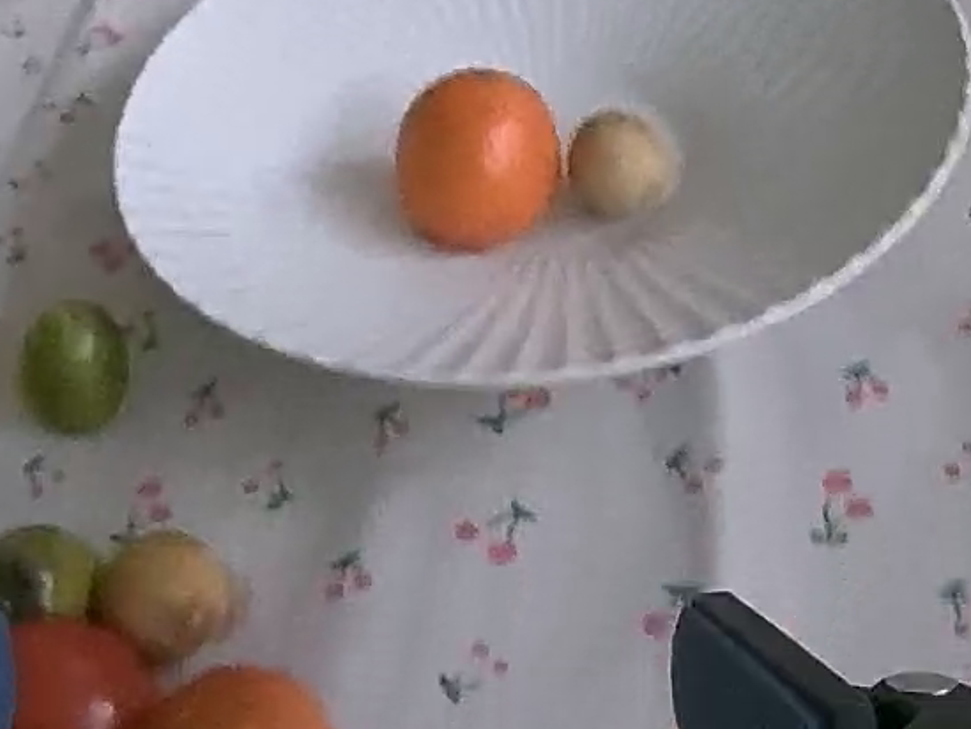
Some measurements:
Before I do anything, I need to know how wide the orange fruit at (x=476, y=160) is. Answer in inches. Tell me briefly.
Around 1.6 inches across.
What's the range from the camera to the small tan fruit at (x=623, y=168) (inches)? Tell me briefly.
About 12.4 inches.
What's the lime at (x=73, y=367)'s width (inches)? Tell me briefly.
My estimate is 1.0 inches.
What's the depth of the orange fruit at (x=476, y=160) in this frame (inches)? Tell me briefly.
12.2 inches.
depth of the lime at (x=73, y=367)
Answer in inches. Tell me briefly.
Roughly 12.3 inches.
